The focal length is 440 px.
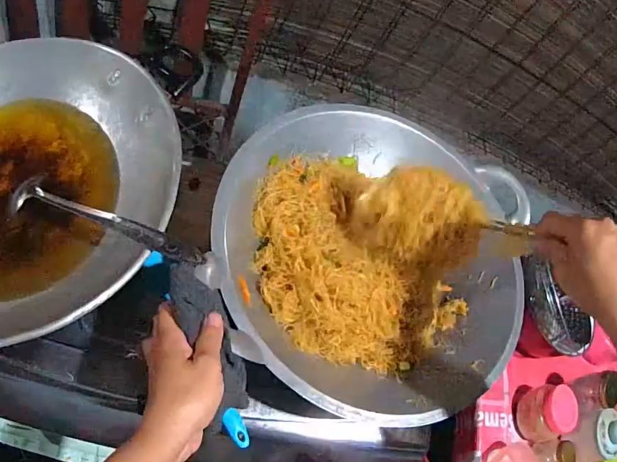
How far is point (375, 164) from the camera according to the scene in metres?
0.572

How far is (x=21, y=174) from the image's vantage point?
432 mm

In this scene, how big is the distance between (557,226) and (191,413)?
324 millimetres

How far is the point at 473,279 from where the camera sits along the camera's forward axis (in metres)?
0.537

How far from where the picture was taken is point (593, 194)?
4.815 ft

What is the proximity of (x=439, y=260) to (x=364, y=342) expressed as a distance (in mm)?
116

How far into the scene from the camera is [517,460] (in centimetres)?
59.3

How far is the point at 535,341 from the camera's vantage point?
0.753 metres

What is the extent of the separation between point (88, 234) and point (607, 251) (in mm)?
471

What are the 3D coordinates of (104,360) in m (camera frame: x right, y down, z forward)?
(-0.228, 0.139, 0.438)

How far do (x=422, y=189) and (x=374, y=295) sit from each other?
4.51 inches

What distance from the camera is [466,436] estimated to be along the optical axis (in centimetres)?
65.2

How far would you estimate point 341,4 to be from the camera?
3.640 ft

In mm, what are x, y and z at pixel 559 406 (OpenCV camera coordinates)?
(430, 275, 610)

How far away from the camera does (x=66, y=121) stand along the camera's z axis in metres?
0.475

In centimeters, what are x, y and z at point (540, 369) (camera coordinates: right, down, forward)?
(48.3, 26.4, 78.3)
